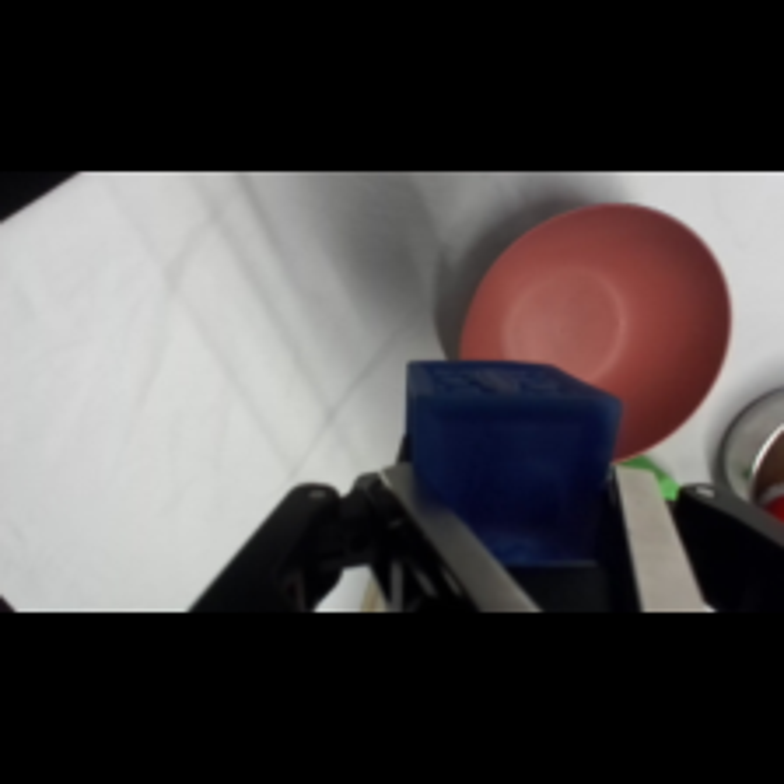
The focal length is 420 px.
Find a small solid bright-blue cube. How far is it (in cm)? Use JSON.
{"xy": [519, 453], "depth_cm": 11.1}
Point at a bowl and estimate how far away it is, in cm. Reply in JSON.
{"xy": [628, 299], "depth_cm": 31.9}
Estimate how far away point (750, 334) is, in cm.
33.4
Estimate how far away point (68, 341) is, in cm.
34.5
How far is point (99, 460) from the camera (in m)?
0.38
